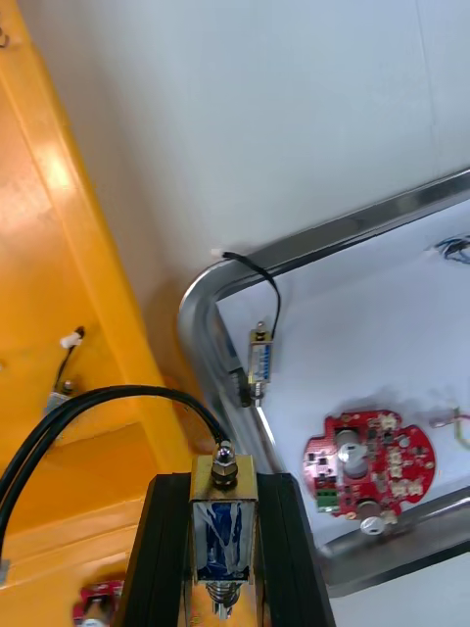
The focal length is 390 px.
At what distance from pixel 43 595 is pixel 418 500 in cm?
28.5

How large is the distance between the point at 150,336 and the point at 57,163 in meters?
0.119

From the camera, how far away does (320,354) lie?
0.252 m

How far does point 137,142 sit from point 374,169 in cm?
13.8

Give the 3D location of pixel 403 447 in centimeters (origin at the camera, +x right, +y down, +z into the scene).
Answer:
(12.2, 9.8, 26.1)

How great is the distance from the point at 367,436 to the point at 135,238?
0.201 metres

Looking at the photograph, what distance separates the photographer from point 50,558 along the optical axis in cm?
19.8

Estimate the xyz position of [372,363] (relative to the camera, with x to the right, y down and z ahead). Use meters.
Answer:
(0.098, 0.040, 0.257)

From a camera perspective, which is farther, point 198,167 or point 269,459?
point 269,459

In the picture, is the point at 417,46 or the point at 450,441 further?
the point at 450,441

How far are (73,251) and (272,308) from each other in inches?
4.95

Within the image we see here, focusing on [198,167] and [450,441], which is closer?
[198,167]

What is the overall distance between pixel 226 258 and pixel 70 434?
159mm

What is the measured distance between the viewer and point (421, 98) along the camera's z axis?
21.8 centimetres

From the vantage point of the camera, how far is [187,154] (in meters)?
0.215

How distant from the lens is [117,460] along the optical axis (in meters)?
0.225

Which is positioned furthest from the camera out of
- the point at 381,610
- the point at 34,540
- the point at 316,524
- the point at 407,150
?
the point at 381,610

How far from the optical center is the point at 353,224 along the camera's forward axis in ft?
0.670

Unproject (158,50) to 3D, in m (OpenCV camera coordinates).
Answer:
(-0.036, -0.134, 0.201)

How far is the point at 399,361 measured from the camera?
0.258 meters

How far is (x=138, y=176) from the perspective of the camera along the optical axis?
216 mm

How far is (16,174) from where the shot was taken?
0.208 meters

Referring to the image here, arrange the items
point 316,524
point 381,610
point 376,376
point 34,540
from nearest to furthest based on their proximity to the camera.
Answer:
point 34,540 → point 376,376 → point 316,524 → point 381,610
